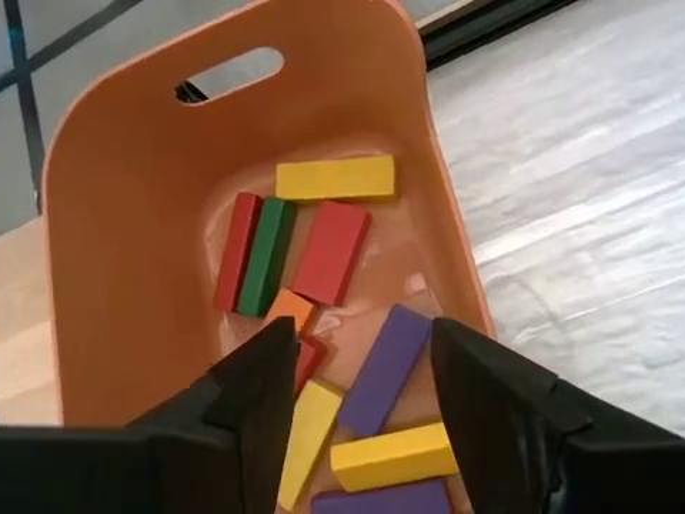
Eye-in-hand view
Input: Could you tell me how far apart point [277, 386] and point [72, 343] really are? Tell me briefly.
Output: Roughly 6.6 inches in a straight line.
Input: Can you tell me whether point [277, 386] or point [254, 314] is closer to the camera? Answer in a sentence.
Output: It looks like point [277, 386] is nearer.
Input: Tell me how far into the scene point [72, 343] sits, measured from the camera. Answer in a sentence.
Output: I'd say 8.0 inches.
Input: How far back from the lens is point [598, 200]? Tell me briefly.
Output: 10.5 inches.
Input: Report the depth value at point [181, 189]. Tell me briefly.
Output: Maybe 11.4 inches.
